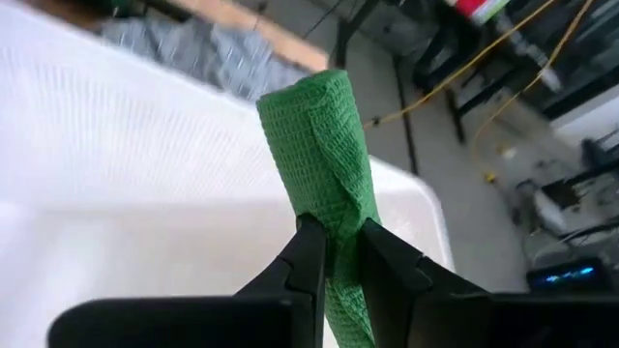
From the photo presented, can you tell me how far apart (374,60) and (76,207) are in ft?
9.00

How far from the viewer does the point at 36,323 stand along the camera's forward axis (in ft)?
0.82

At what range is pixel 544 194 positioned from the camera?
2734 mm

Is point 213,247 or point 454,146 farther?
point 454,146

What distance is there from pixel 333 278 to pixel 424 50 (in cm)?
322.7

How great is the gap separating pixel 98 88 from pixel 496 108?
4.02 metres

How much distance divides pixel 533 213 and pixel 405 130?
4.989 ft

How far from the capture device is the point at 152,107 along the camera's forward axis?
0.19 m

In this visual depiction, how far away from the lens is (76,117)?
0.643 ft

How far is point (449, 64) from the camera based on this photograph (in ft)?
8.55

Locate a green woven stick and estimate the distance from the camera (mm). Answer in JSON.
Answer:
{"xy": [324, 145], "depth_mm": 94}

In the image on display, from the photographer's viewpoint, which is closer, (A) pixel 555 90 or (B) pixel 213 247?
(B) pixel 213 247

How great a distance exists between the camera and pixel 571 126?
3.85 metres

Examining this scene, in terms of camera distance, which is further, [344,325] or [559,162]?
[559,162]

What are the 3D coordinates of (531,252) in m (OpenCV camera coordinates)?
(1.733, 0.618, 2.487)

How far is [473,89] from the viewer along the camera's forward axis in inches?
127.97

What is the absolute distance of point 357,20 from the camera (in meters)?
2.38

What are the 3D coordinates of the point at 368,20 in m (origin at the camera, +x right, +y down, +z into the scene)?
(0.494, -1.416, 2.855)
